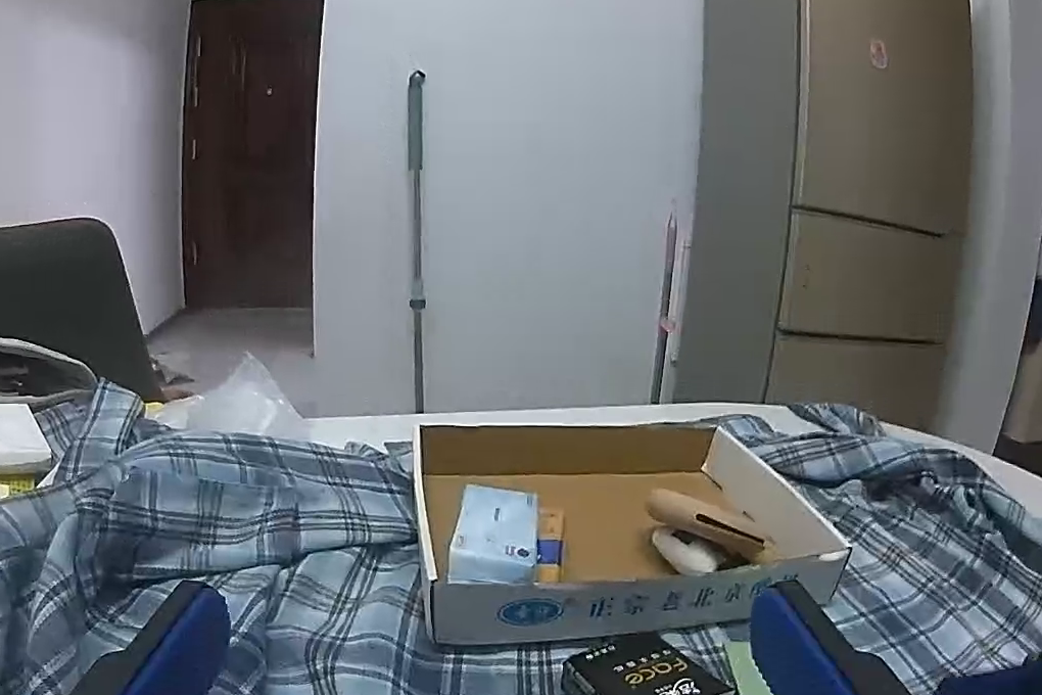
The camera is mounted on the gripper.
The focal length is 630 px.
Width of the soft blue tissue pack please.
1.7 in.
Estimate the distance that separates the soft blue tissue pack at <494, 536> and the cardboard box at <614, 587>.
2.5 in.
